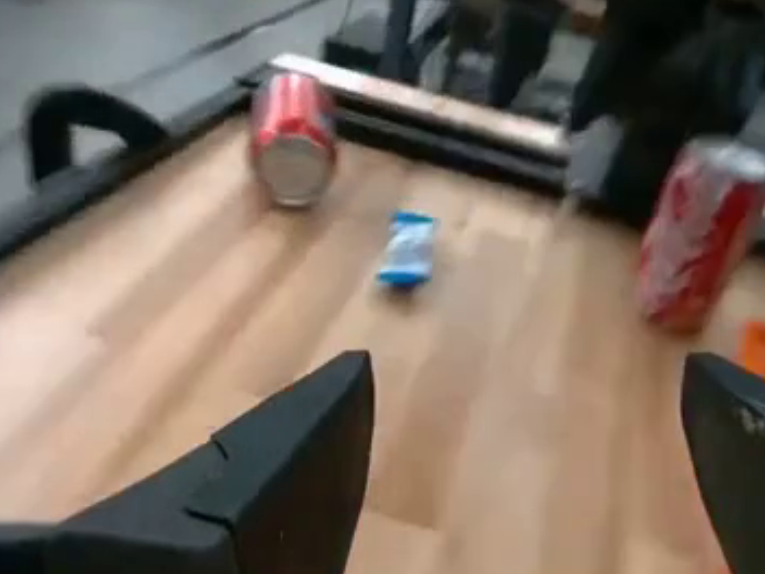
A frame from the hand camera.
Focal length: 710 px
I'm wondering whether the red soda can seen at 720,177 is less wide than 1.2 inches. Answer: no
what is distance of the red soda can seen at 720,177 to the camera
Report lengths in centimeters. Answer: approx. 43 centimeters
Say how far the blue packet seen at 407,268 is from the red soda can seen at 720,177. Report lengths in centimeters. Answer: approx. 20 centimeters
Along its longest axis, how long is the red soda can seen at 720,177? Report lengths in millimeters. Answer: approx. 129 millimeters
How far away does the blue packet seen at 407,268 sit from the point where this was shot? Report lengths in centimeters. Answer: approx. 46 centimeters
